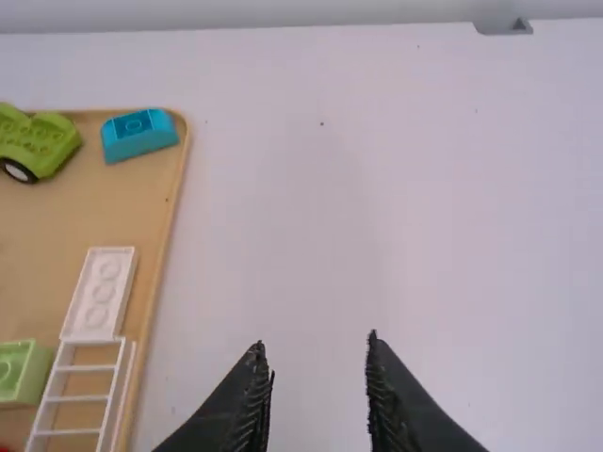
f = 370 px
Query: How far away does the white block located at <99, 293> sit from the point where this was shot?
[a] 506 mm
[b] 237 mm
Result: [b] 237 mm
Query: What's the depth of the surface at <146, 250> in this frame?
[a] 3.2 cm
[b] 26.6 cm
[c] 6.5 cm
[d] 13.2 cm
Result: [b] 26.6 cm
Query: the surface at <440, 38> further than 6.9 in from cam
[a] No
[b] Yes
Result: [b] Yes
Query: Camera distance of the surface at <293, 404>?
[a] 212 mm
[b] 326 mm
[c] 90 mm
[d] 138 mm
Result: [a] 212 mm
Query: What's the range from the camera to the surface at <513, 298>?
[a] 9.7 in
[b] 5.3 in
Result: [a] 9.7 in
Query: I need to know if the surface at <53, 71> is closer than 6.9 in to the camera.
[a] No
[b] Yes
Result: [a] No
